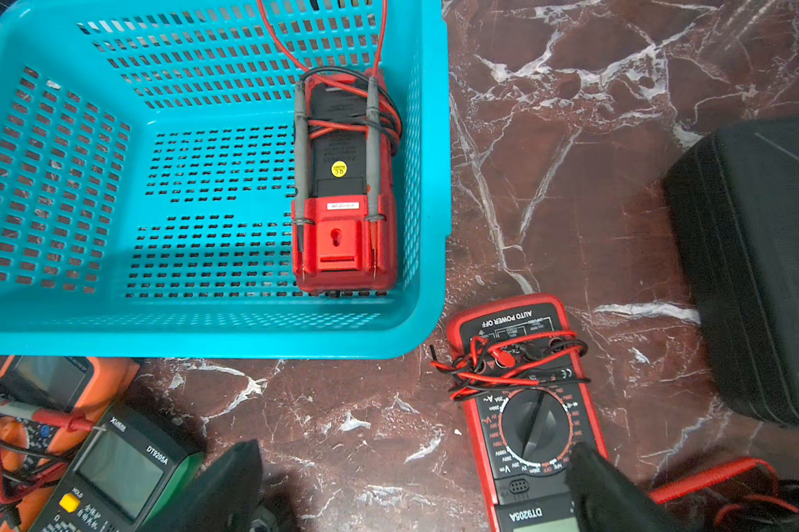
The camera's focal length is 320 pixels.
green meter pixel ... [119, 477]
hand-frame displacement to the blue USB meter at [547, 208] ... no blue USB meter in view
